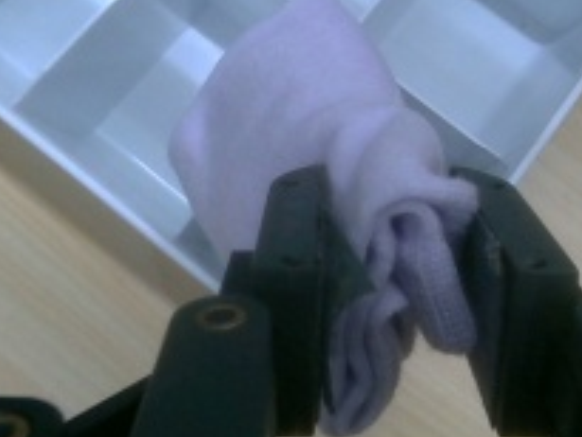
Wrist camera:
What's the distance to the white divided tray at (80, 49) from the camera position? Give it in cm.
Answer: 19.2
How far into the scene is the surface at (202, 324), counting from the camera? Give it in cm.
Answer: 7.0
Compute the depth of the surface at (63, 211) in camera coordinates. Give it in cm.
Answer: 23.6
